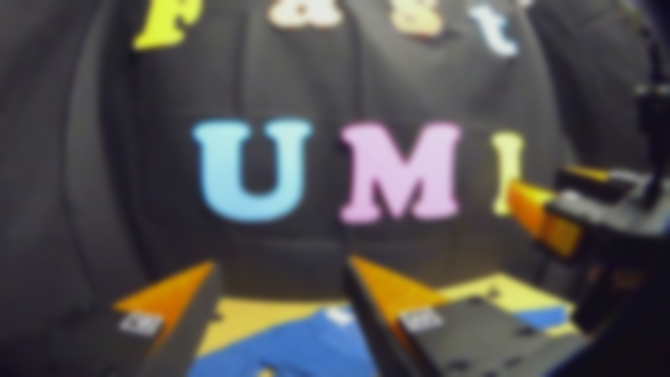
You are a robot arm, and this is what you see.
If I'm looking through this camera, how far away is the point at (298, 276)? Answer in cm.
The depth is 77.6cm.
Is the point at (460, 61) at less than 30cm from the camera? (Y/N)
N
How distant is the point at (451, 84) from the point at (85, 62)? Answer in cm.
My estimate is 122.8cm.
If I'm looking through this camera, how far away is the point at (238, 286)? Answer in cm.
Looks like 73.3cm.
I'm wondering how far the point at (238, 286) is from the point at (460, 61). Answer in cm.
They're about 109.4cm apart.
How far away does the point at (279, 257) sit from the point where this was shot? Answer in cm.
Maybe 75.4cm.
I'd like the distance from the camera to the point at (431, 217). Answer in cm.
Estimated at 82.0cm.
